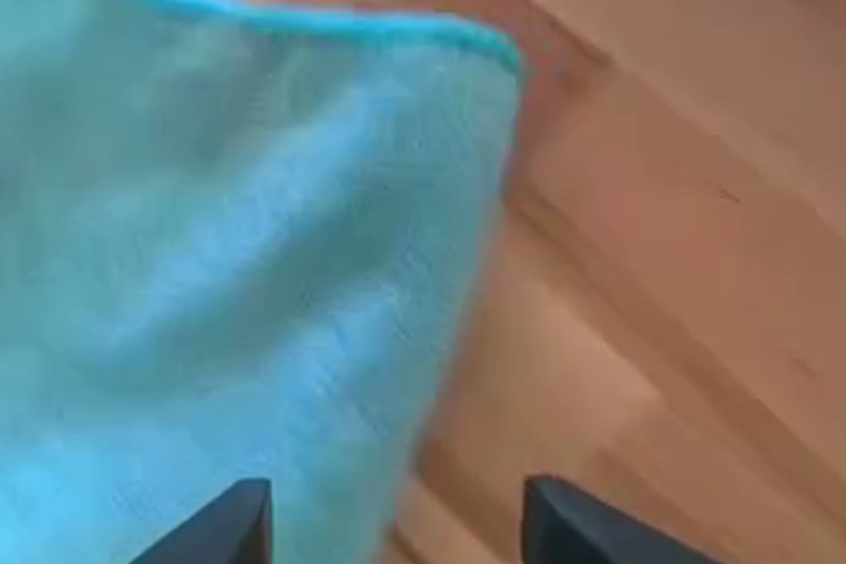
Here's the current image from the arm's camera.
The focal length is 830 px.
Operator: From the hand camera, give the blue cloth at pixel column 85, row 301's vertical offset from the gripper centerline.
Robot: 7 mm up
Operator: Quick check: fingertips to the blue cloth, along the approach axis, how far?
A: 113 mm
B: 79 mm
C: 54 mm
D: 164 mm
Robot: B
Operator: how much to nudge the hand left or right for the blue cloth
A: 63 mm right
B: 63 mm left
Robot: B
